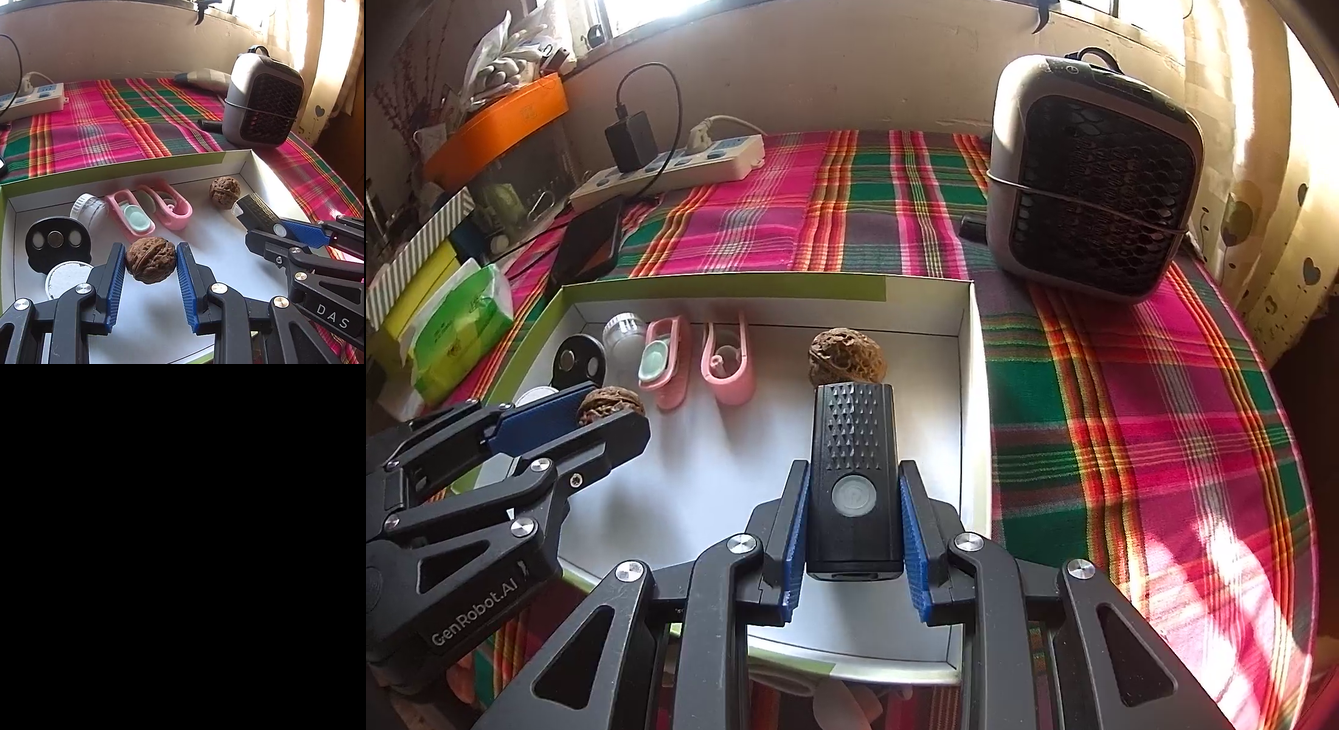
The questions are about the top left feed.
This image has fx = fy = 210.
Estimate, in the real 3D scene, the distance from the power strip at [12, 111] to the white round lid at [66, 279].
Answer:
28.8 cm.
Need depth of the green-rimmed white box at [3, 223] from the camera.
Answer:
10.5 cm.
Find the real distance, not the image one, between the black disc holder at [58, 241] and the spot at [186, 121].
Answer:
25.8 cm.
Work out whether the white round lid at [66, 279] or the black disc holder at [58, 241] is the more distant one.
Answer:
The black disc holder.
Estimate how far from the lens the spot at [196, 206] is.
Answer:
18.8 cm.
